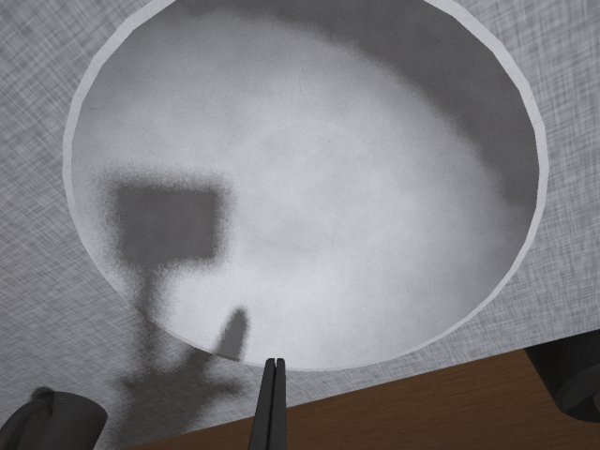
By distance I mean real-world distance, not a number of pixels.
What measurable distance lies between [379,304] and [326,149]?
0.093 metres

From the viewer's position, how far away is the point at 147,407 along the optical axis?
315 mm

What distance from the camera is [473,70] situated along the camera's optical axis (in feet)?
0.362

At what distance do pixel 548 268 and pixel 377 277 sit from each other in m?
0.104

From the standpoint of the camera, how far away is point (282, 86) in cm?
14.3

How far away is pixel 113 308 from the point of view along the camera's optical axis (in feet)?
0.779

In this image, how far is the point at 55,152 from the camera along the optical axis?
0.170 m

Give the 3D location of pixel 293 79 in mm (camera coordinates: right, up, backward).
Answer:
(-2, 60, -139)

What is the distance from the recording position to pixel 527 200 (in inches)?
5.10

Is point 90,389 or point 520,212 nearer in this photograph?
point 520,212

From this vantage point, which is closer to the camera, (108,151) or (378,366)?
(108,151)

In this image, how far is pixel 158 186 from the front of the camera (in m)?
0.161

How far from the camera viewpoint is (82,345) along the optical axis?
0.263 metres

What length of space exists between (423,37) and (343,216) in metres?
0.092

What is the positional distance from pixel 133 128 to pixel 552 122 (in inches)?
7.14

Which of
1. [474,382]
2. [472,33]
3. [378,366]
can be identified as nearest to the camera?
[472,33]

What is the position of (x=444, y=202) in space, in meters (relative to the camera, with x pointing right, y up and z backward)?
(0.069, 0.011, -0.161)
